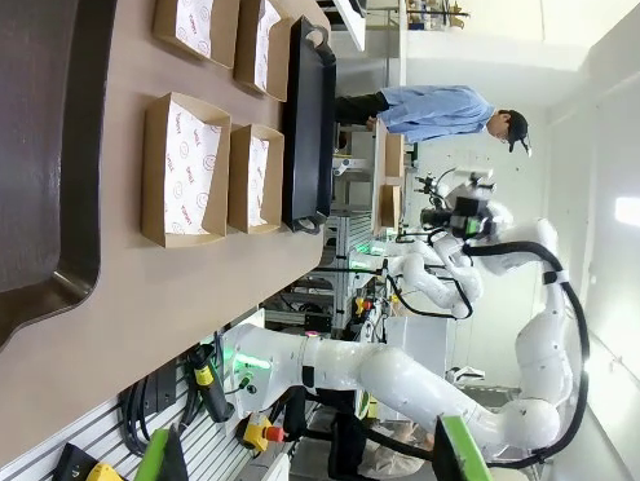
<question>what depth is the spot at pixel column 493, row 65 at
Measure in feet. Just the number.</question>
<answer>13.6</answer>
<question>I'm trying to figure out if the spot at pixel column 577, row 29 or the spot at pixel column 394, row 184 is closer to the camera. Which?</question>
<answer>spot at pixel column 394, row 184</answer>
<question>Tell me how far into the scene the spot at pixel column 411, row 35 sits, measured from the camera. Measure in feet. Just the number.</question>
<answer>13.9</answer>
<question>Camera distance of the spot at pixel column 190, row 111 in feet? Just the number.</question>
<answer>1.6</answer>
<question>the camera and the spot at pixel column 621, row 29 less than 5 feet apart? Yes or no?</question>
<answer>No.</answer>
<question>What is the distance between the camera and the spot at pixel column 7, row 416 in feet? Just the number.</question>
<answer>0.8</answer>
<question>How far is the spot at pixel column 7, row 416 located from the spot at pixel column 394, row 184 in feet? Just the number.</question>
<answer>8.5</answer>
